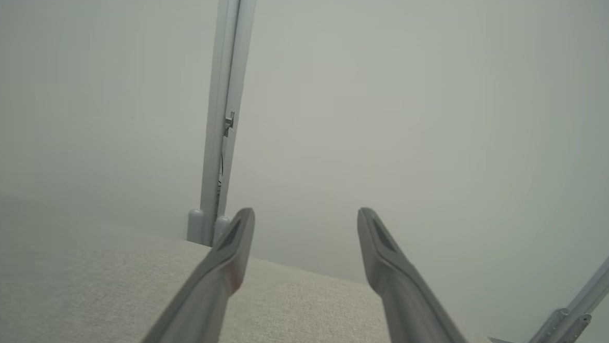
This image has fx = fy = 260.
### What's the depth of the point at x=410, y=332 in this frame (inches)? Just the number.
2.3

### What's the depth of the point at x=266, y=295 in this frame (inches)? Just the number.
11.2

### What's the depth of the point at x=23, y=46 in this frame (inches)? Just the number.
21.7

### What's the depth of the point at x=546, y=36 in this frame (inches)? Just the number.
19.0

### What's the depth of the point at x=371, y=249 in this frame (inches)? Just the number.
3.3

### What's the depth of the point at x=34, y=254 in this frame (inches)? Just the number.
9.8

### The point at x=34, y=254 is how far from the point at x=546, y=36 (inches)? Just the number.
33.2

